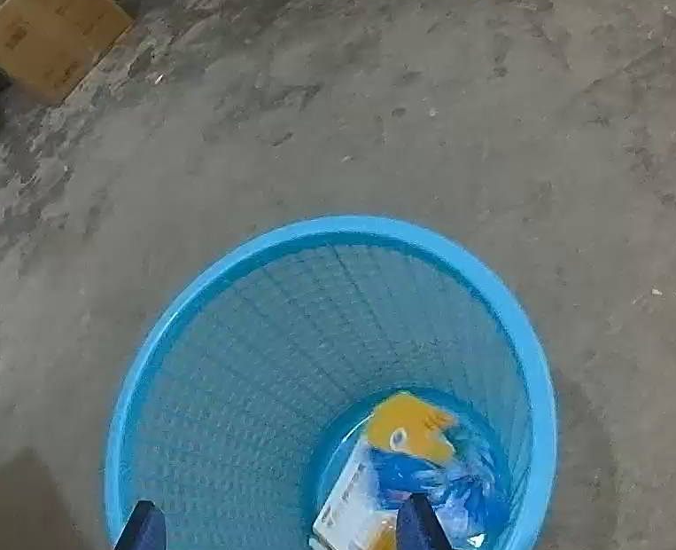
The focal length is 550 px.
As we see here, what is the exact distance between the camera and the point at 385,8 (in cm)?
76.5

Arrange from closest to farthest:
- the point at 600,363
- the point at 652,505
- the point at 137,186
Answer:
the point at 652,505 < the point at 600,363 < the point at 137,186

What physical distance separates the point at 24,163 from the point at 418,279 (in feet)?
3.546

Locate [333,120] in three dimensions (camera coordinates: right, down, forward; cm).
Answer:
(-0.2, -19.9, 68.3)

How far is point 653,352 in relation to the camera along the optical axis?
0.402 m

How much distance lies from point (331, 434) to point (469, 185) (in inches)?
11.32

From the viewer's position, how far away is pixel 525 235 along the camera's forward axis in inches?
19.74

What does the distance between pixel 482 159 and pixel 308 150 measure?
22.0cm

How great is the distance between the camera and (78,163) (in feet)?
3.036

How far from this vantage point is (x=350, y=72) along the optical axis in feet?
2.356

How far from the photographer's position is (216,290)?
0.334 meters

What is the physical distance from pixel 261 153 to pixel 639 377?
0.524 metres

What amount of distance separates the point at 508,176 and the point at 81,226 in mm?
650

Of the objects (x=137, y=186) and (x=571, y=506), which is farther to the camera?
(x=137, y=186)

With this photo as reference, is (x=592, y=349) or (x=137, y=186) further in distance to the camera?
(x=137, y=186)

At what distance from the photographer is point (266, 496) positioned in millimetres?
386

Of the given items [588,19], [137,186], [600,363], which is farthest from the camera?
[137,186]

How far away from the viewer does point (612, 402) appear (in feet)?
1.306

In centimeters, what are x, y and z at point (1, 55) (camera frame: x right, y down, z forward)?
(-70.9, -52.6, 97.2)

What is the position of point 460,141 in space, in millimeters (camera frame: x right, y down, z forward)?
(136, -151, 587)

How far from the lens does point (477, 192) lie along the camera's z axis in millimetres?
547

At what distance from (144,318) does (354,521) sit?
405 millimetres

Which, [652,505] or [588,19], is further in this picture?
[588,19]
